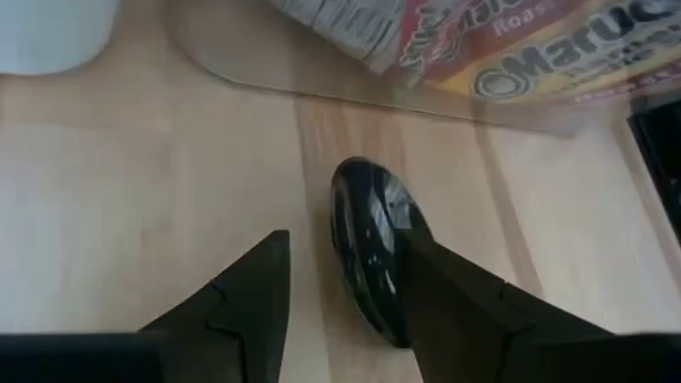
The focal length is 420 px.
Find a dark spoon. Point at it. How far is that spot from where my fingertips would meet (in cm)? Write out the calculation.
Where the fingertips would meet: pixel (349, 249), depth ≈ 11.0 cm
Dark spoon: pixel (366, 249), depth ≈ 11.5 cm
Forward = object depth − fingertip depth = 11.5 − 11.0 = 0.5 cm
Right of the fingertips ≈ 0.5 cm
Down from the fingertips ≈ 0.1 cm
Straight-line distance = √(forward² + right² + down²) = √(0.5² + 0.5² + 0.1²) = 0.7 cm
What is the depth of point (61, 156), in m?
0.117
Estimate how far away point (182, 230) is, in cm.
12.4
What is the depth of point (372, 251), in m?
0.115
